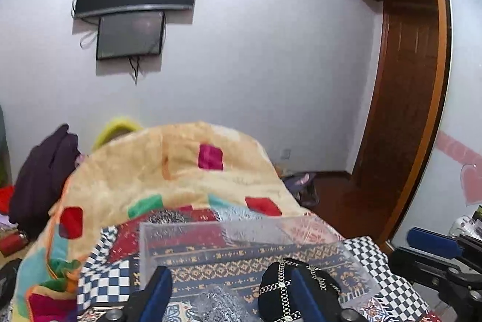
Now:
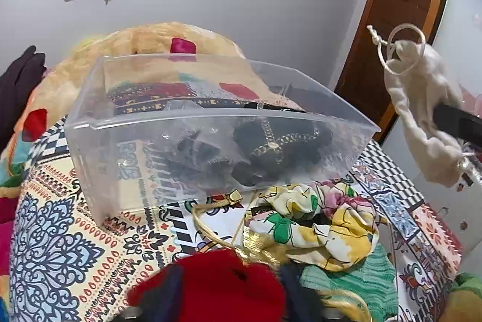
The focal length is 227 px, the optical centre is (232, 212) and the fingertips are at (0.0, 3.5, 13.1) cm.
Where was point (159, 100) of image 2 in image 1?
[194, 252]
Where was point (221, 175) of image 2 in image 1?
out of view
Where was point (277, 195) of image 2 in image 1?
out of view
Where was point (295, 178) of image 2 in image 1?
out of view
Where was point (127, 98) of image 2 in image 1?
[165, 245]
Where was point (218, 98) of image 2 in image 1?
[246, 242]
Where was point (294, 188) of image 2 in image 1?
out of view
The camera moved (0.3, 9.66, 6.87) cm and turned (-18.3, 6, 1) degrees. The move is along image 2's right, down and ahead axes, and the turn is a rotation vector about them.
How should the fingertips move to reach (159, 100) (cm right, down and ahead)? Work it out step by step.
Match in image 1: (194, 252)
Lens distortion: too large to triangulate
Estimated depth ≈ 25.2 cm
Right of the camera ≈ -9.4 cm
Down from the camera ≈ -14.3 cm
From the fingertips = (right, down, depth) - fingertips = (-9.4, -14.3, 25.2) - (0.0, 3.5, 13.1) = (-9.4, -17.8, 12.1) cm
Would closing now pinch that exact spot? no
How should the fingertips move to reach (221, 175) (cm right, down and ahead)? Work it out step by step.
Match in image 1: out of view, so can't triangulate
Estimated depth ≈ 15.6 cm
Right of the camera = (x - centre x) · depth / focal length = (221 - 232) · 15.6 / 227 = -0.8 cm
Down from the camera = (y - centre y) · depth / focal length = (175 - 212) · 15.6 / 227 = -2.5 cm
From the fingertips = (right, down, depth) - fingertips = (-0.8, -2.5, 15.6) - (0.0, 3.5, 13.1) = (-0.8, -6.0, 2.5) cm
Would closing now pinch that exact spot? no
